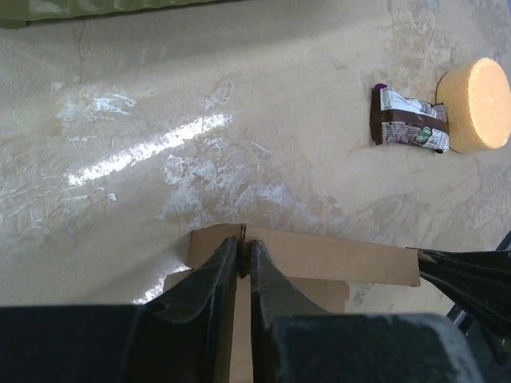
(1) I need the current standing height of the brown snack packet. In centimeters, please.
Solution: 2.4 centimetres
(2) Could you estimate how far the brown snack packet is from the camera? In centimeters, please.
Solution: 30.1 centimetres
